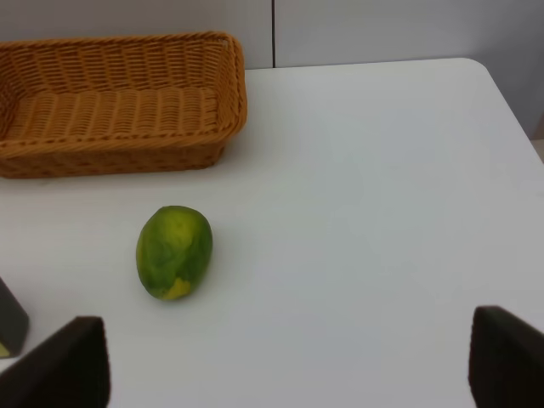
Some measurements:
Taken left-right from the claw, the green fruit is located 8.0 centimeters to the left.
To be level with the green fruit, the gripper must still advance 26.9 centimeters.
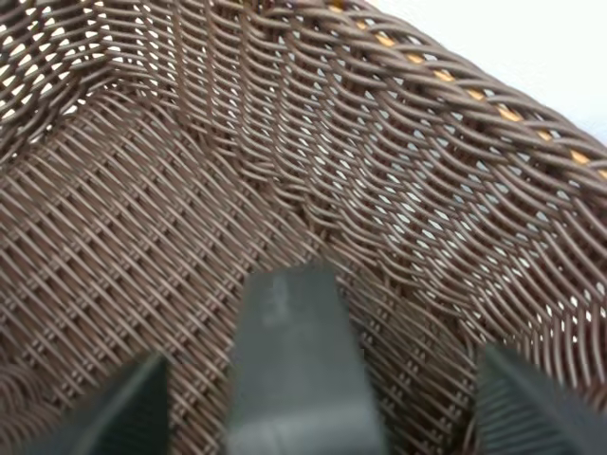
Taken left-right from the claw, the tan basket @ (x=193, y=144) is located 5.5 centimeters to the left.
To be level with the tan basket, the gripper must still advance 16.4 centimeters.
